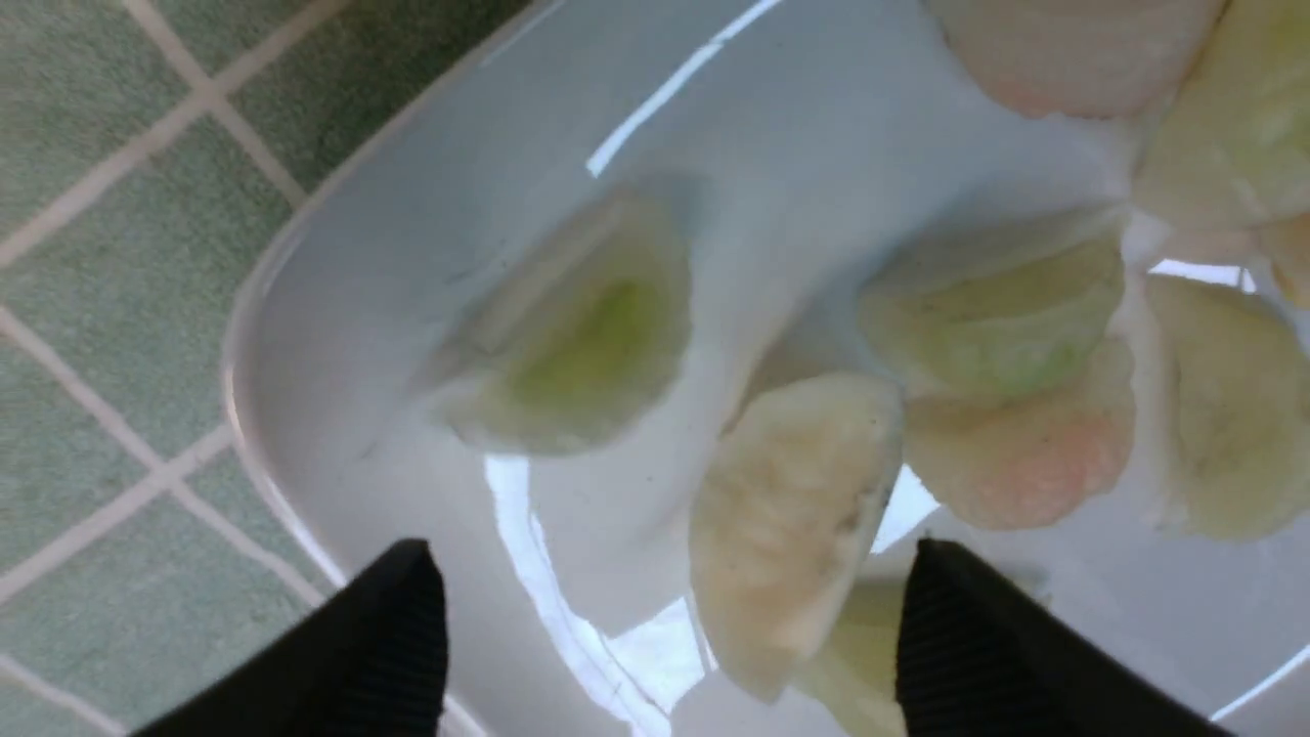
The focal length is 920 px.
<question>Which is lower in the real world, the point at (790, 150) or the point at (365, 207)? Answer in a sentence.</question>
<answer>The point at (790, 150) is lower.</answer>
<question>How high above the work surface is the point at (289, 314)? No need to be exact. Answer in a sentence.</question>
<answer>Its height is 0.02 metres.</answer>
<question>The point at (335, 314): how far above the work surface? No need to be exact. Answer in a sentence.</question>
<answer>Its height is 0.02 metres.</answer>
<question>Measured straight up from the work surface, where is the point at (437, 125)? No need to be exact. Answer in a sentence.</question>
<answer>Its height is 0.02 metres.</answer>
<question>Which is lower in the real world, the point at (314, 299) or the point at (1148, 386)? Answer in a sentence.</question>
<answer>The point at (1148, 386) is lower.</answer>
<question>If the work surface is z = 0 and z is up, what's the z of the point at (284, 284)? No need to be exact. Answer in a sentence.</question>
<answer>It's 0.02 metres up.</answer>
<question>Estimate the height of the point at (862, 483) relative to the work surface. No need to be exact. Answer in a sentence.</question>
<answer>It's 0.02 metres up.</answer>
